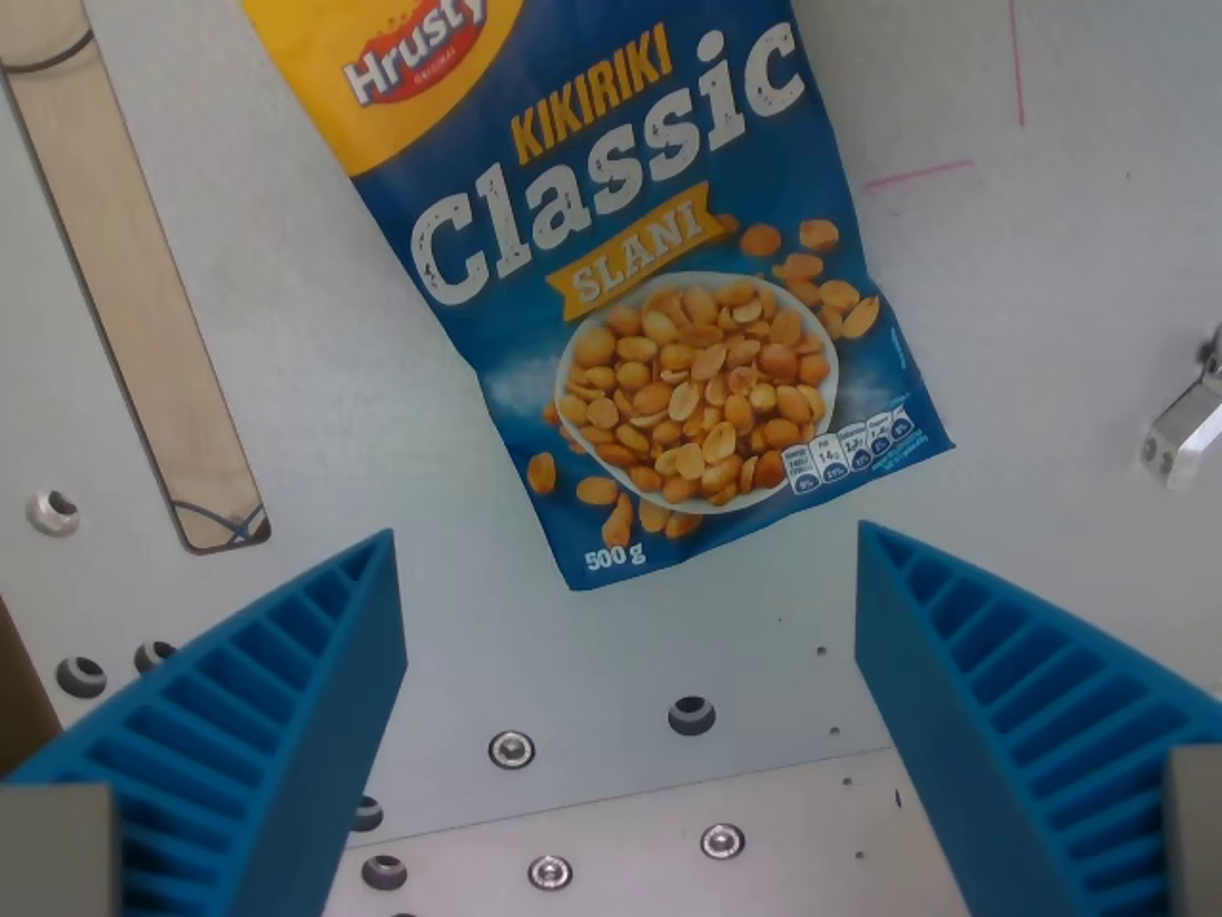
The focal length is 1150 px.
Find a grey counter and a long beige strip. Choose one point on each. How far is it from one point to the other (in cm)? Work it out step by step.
Grey counter: at (1051, 325), depth ~ 38.5 cm
Long beige strip: at (134, 287), depth ~ 37.4 cm
Gap in the image plane ~ 29.9 cm
Depth gap = 38.5 - 37.4 = 1.1 cm
Straight-line distance = sqrt(gap in the image plane**2 + depth gap**2) = sqrt(29.9**2 + 1.1**2) = 29.9 cm
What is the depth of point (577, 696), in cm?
43.9
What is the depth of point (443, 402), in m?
0.391
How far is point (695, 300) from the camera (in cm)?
34.0
